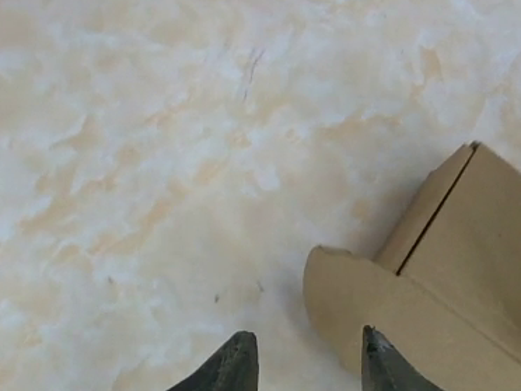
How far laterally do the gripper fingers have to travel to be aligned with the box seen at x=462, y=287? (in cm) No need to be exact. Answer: Right by 7 cm.
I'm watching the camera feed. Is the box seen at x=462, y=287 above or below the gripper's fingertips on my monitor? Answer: Above.
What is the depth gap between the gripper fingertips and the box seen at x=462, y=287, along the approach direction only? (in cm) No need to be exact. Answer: 8 cm.
